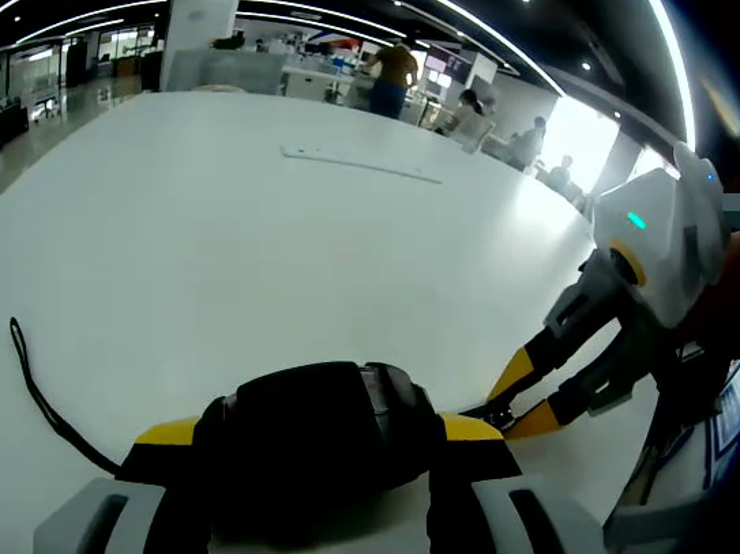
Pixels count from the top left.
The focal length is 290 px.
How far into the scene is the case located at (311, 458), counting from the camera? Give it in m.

0.059 meters

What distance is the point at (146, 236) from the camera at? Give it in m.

0.189 meters

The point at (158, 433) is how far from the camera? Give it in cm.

6.7 centimeters

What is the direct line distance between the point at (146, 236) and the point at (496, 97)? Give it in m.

6.385 meters

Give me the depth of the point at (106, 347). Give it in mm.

116 millimeters

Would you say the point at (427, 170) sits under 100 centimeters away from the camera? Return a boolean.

true

